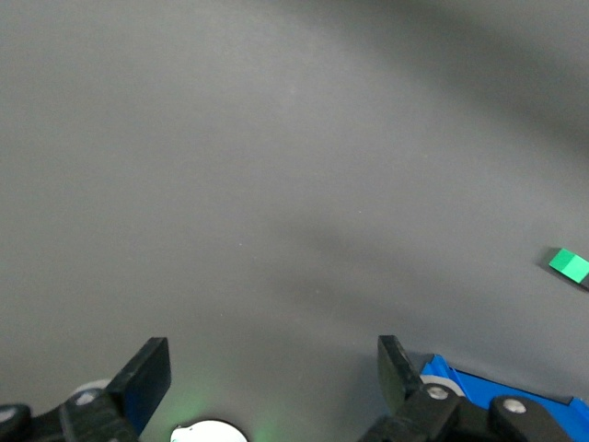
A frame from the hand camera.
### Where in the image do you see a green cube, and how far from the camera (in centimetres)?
(570, 265), 59 centimeters

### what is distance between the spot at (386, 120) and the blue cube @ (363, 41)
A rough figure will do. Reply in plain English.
I can't find the blue cube in this picture.

